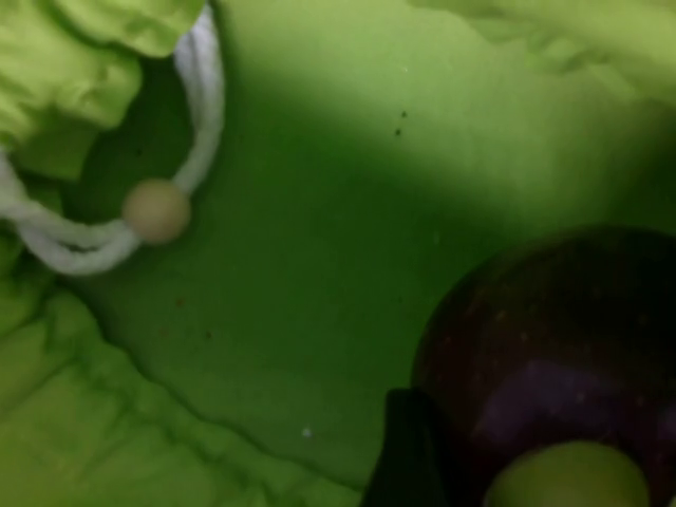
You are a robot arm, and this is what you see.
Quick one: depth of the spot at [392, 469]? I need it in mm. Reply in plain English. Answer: The camera is separated from the spot at [392, 469] by 87 mm.
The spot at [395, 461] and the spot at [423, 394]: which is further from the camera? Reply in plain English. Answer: Between the spot at [395, 461] and the spot at [423, 394], the more distant from the lens is the spot at [423, 394].
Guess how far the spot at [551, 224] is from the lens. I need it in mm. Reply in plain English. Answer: Measured from the camera, the spot at [551, 224] is 174 mm away.
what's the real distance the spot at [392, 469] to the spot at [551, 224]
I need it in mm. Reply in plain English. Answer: The straight-line distance between the spot at [392, 469] and the spot at [551, 224] is 108 mm.
